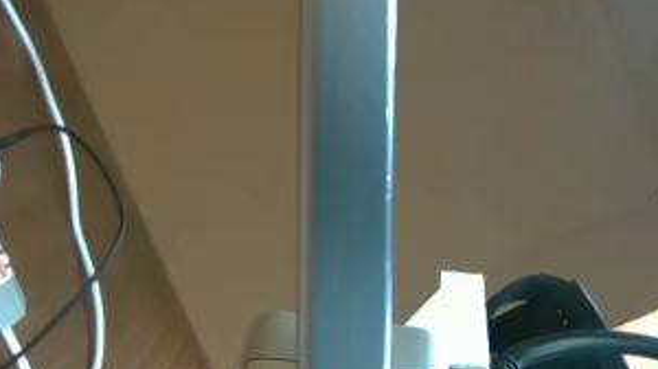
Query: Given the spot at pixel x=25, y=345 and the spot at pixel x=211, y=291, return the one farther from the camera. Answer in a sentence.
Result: That would be the spot at pixel x=211, y=291.
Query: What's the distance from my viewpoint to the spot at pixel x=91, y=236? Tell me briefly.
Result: Estimated at 78.0 cm.
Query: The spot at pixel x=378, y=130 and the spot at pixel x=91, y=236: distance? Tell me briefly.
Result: approx 76.5 cm
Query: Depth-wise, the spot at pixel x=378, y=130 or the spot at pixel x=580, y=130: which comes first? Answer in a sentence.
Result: The spot at pixel x=378, y=130 is nearer the lens.
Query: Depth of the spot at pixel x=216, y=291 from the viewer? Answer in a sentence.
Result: The spot at pixel x=216, y=291 sits about 97.3 cm away.
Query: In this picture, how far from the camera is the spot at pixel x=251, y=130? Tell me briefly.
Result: Around 92.3 cm.
